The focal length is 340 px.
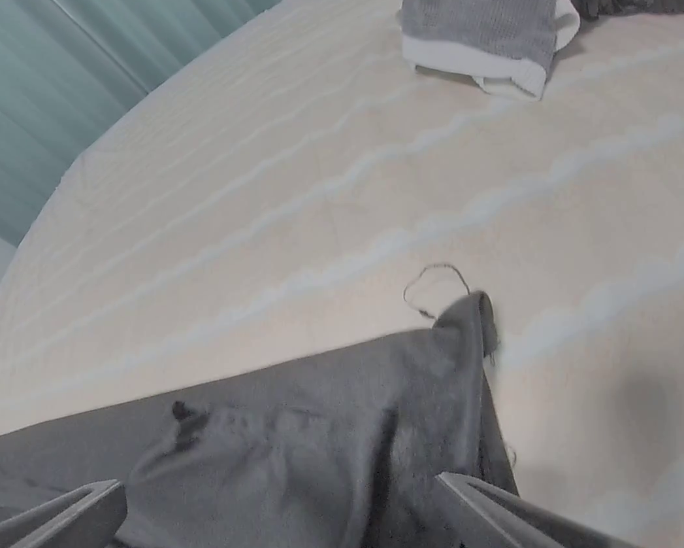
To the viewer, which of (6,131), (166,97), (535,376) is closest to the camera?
(535,376)

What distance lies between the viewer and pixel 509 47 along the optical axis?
22.1cm

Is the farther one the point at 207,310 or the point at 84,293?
the point at 84,293

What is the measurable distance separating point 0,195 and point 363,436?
2.541 m

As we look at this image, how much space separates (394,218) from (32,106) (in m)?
1.954

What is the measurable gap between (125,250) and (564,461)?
1.433 feet

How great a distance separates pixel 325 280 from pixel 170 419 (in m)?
0.131

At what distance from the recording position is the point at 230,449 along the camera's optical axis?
0.463 feet

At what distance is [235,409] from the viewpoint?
0.167 m

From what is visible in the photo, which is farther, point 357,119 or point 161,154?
point 161,154

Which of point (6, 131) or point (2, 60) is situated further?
point (6, 131)

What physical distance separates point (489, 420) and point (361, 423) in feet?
0.164

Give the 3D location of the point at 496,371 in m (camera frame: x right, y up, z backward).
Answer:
(0.066, -0.039, -0.136)

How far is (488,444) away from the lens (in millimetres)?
116

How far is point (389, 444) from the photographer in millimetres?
119

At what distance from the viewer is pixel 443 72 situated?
0.275 meters

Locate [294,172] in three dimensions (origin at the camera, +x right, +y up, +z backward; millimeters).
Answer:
(-38, 85, -279)

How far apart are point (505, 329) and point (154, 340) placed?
0.242 metres

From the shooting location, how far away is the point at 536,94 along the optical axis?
0.214m

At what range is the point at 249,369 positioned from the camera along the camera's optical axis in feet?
0.611

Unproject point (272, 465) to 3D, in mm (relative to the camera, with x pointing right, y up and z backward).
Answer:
(-27, -82, -129)

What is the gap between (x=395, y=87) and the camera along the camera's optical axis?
11.50 inches

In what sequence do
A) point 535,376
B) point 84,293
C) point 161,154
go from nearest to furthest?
point 535,376, point 84,293, point 161,154
